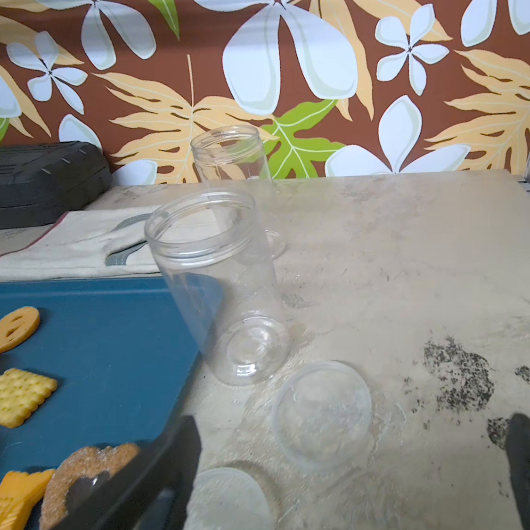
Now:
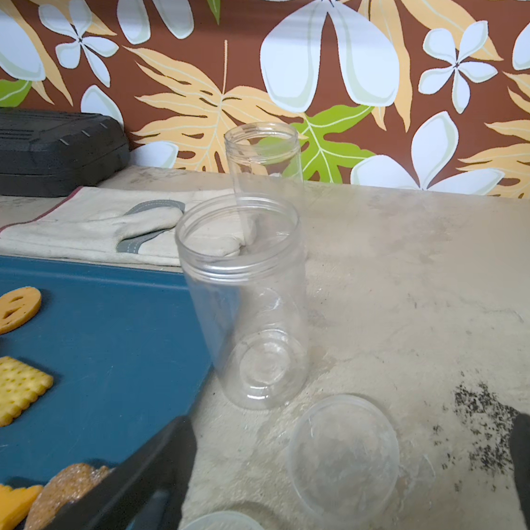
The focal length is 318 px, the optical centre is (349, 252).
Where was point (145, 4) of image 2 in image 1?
[107, 30]
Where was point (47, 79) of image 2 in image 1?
[23, 114]
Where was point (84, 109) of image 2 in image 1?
[62, 138]
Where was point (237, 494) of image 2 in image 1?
[229, 456]
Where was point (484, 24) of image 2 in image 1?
[429, 7]
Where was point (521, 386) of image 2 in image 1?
[485, 335]
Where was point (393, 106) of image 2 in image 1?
[355, 96]
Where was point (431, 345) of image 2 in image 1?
[402, 311]
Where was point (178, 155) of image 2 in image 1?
[158, 171]
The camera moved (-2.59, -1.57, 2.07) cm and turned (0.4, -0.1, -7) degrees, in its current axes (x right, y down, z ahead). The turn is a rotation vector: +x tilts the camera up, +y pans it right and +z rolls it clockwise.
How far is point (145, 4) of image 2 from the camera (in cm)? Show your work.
In image 1: (107, 30)
Lens distortion: small, but non-square pixels can throw off triangulation
Depth ≈ 40.1 cm
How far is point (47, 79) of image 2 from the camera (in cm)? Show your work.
In image 1: (23, 114)
Lens distortion: small, but non-square pixels can throw off triangulation
Depth ≈ 46.2 cm
